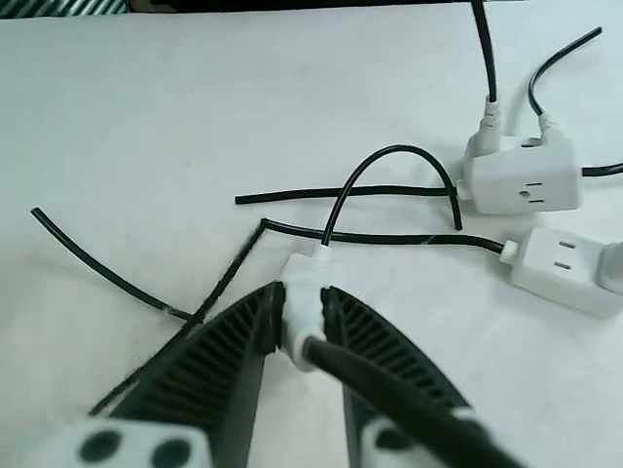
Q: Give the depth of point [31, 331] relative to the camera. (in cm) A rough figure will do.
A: About 24 centimetres from the camera.
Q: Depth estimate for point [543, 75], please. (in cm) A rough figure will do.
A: It's 29 centimetres away.
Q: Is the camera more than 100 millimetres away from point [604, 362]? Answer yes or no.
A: yes
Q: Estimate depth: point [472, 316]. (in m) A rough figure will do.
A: Roughly 0.22 metres.
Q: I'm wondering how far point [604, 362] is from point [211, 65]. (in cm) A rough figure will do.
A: Roughly 32 centimetres in a straight line.
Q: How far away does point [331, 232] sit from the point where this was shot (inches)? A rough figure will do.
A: It's about 9 inches away.
